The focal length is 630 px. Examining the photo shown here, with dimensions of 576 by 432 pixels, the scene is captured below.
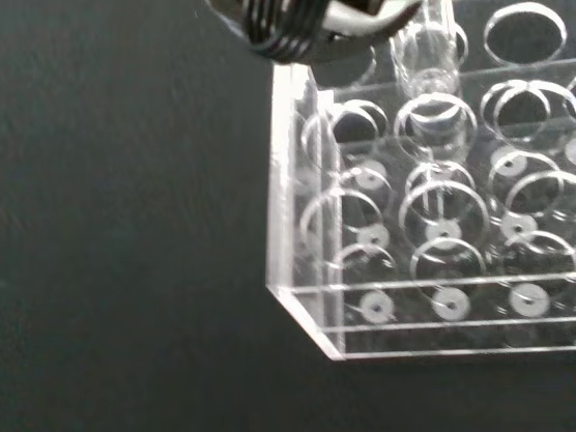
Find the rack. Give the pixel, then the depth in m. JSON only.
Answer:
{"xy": [433, 238], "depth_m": 0.217}

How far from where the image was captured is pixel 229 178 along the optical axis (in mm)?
253

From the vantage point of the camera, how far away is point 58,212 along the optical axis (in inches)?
10.50

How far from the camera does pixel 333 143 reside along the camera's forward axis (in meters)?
0.242

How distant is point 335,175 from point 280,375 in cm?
7.5

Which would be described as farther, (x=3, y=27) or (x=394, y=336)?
(x=3, y=27)

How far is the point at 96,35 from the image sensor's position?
0.997ft

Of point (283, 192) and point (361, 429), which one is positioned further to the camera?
point (361, 429)

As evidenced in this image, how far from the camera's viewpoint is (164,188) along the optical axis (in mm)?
259

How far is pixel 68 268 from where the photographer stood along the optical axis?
254 mm

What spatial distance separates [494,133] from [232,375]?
127 mm

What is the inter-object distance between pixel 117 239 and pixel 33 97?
0.092m

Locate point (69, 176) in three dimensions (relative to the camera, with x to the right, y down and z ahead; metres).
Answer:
(-0.093, -0.017, 0.273)

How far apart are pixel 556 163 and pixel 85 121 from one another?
195 millimetres

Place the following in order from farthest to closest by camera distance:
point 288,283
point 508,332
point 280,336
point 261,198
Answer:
point 261,198, point 280,336, point 508,332, point 288,283

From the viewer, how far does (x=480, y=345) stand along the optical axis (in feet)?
0.658

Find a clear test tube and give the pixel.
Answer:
[428, 46]

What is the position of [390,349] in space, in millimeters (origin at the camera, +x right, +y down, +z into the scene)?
(33, 44, 207)

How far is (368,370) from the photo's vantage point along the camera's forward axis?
20.8cm
